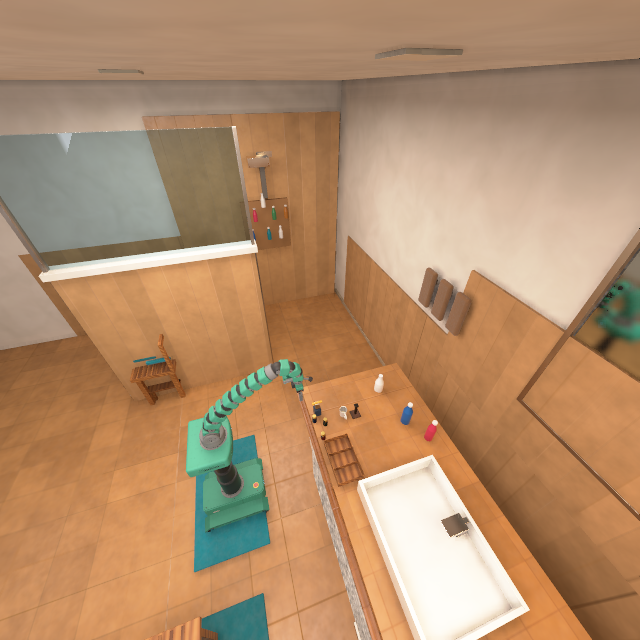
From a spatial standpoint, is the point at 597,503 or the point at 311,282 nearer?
the point at 597,503

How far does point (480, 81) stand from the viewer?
1.718 m

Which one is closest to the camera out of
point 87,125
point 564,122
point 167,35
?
point 167,35

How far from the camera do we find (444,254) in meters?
2.313

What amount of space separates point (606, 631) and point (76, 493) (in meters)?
4.053

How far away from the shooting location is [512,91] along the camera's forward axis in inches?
61.08

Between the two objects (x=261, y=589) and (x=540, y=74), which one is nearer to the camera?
(x=540, y=74)

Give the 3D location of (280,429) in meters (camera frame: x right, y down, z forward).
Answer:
(-0.437, 1.212, 3.131)

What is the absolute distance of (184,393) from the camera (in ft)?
11.345

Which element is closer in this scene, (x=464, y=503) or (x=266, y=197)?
(x=464, y=503)

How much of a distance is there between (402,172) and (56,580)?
440.7cm

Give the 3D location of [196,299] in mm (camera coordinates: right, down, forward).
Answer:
(-1250, -207, 2862)

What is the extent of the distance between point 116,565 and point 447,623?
8.031 ft

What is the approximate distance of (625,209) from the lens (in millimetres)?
1205

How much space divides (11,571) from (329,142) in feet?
17.071

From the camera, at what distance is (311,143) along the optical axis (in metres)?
3.640

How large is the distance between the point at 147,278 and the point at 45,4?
2.549m

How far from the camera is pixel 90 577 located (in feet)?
7.175

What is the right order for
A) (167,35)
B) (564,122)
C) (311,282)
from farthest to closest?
(311,282) → (564,122) → (167,35)

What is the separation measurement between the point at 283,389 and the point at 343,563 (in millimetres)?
1921

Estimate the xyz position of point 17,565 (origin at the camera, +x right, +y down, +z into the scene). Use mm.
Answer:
(-2401, 1949, 2245)

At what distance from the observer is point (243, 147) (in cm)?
344.3

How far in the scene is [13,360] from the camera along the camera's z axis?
3.957 meters
